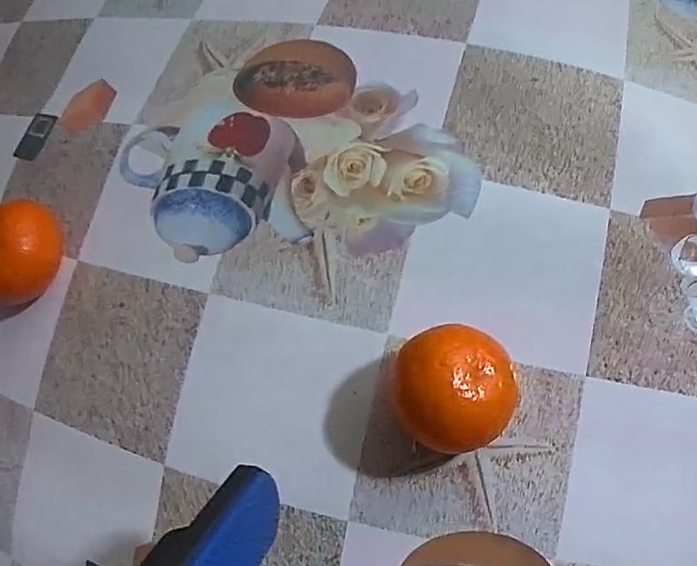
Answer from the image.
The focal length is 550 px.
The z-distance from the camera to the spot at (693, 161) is 0.179 m.
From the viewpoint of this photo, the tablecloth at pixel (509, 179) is 0.188 m away.
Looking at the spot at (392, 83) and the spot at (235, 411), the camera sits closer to the spot at (235, 411).
